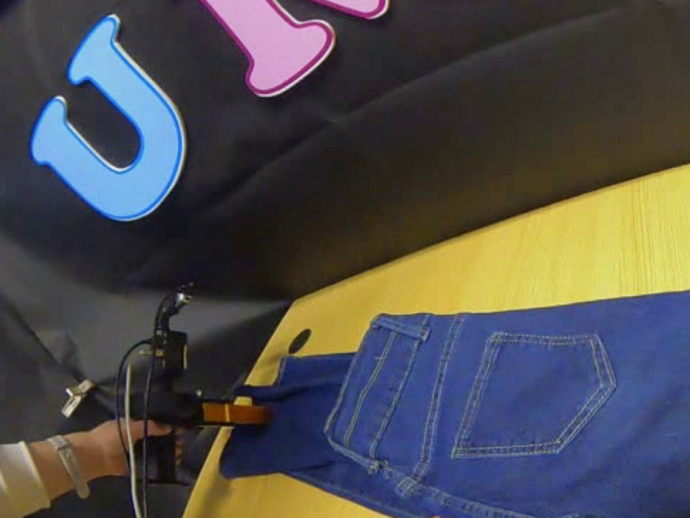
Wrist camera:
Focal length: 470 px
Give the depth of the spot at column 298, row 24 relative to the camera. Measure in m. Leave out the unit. 0.418
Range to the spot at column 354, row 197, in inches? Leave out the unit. 22.0
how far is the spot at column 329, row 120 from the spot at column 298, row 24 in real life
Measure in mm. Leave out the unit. 131
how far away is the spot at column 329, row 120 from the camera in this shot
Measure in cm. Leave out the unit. 49.0
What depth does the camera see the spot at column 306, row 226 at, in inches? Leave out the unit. 24.7
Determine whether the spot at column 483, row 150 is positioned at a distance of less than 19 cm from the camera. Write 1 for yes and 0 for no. 0
